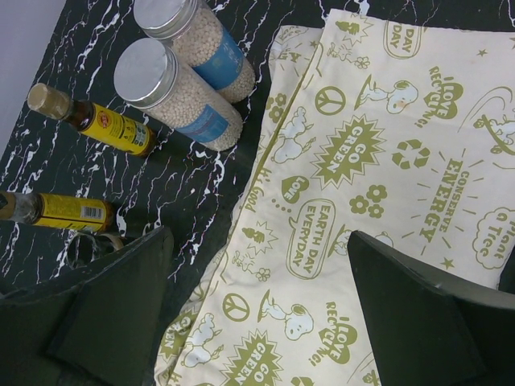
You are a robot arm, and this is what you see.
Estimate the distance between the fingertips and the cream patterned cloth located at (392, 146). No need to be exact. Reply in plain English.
The fingertips are 8 in from the cream patterned cloth located at (392, 146).
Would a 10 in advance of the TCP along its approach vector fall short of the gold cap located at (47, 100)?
No.
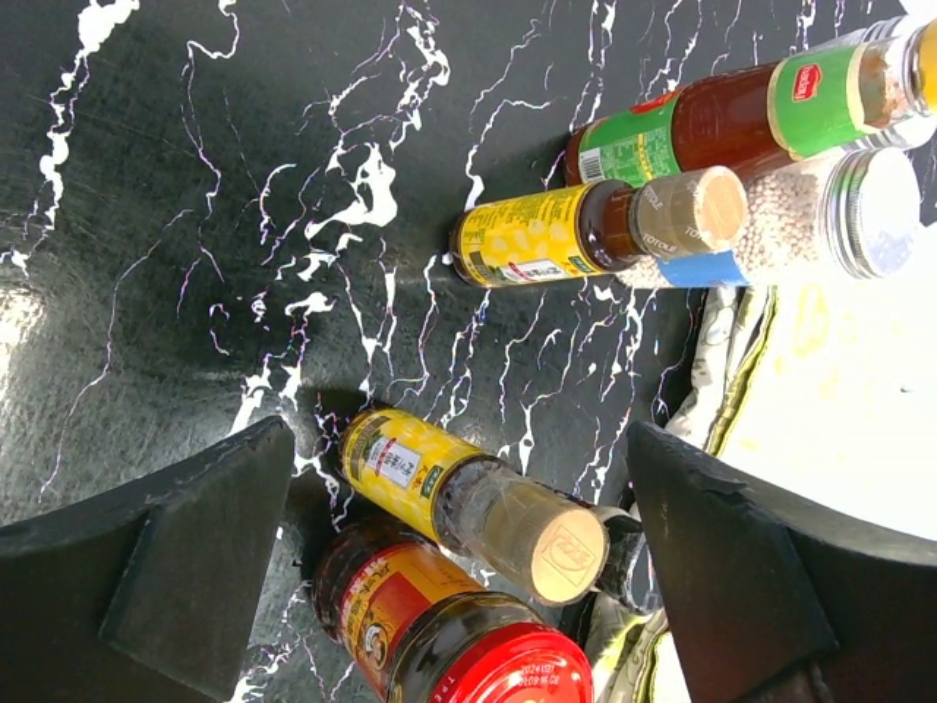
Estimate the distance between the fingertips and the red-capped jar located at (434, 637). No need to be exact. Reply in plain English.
The fingertips are 3 in from the red-capped jar located at (434, 637).
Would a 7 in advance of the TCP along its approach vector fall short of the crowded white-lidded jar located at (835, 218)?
No.
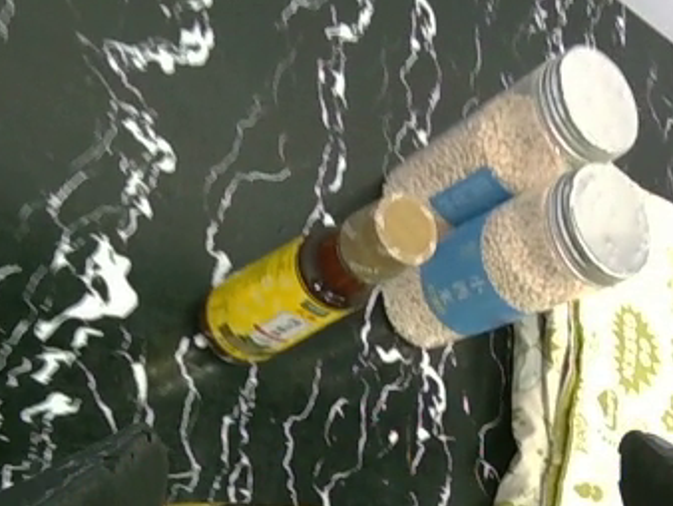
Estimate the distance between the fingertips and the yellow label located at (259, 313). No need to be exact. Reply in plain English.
The fingertips are 8 in from the yellow label located at (259, 313).
